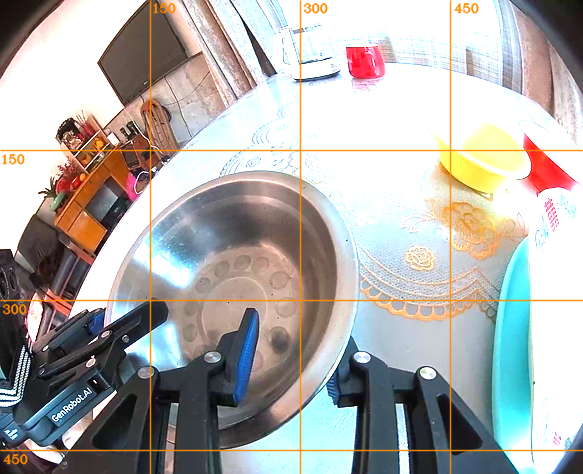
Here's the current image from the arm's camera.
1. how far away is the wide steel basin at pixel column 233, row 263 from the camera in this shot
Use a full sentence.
The wide steel basin at pixel column 233, row 263 appears at a camera distance of 16.9 centimeters.
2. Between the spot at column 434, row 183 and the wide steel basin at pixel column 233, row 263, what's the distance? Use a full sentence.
The distance of the spot at column 434, row 183 from the wide steel basin at pixel column 233, row 263 is about 19.0 centimeters.
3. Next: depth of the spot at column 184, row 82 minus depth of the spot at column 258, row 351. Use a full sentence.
The depth gap between the spot at column 258, row 351 and the farther spot at column 184, row 82 is 90.3 centimeters.
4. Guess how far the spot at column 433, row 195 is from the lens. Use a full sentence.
The distance between the lens and the spot at column 433, row 195 is 15.9 centimeters.
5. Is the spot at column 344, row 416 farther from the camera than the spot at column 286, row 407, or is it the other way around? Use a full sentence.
Seen from the camera, of the spot at column 344, row 416 and the spot at column 286, row 407 the further one is the spot at column 344, row 416.
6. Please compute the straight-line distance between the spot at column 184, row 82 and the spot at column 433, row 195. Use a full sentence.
Between the spot at column 184, row 82 and the spot at column 433, row 195, the distance is 161.6 centimeters.
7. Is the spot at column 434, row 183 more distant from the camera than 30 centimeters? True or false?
False.
